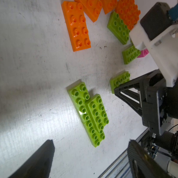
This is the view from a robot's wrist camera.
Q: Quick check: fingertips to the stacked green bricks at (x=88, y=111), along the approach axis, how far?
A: 3.2 in
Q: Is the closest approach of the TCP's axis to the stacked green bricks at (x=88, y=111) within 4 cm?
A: yes
